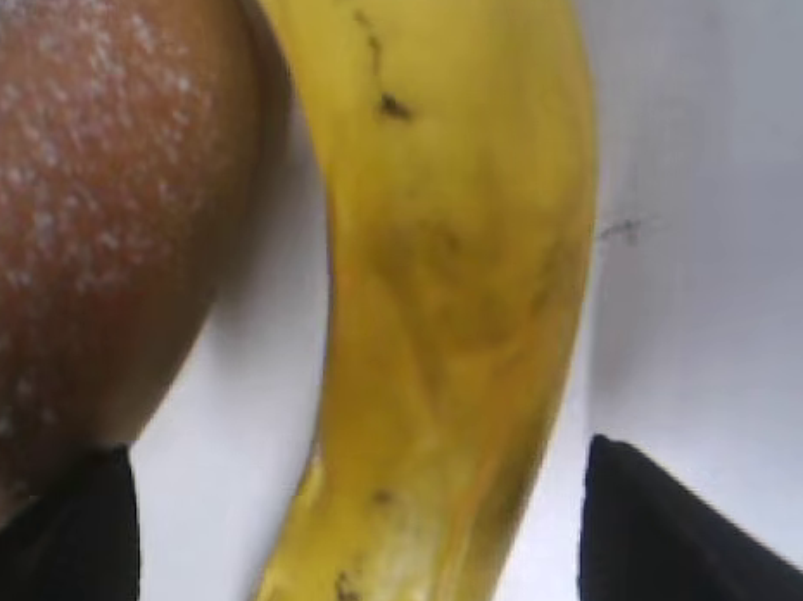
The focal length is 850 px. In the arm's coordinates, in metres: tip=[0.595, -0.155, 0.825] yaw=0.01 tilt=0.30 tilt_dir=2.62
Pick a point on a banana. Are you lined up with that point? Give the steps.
Banana: at (413, 341)
Where the gripper would land: (357, 503)
Offset right in the image ≈ 0.008 m
Offset up in the image ≈ 0.026 m
Image right, in the arm's axes = (cos(yaw), sin(yaw)) = (cos(0.01), sin(0.01)) = (1.000, 0.010)
Image up, in the arm's axes = (-sin(yaw), cos(yaw)) = (-0.010, 1.000)
Move = offset right * image right + offset up * image up = 0.008 * (1.000, 0.010) + 0.026 * (-0.010, 1.000) = (0.008, 0.026) m
New position = tip + move = (0.595, -0.155) + (0.008, 0.026) = (0.603, -0.129) m
Length of the move = sqrt(0.008^2 + 0.026^2) = 0.027 m
Lined up (within 0.02 m)? 0.027 >= 0.02, so no
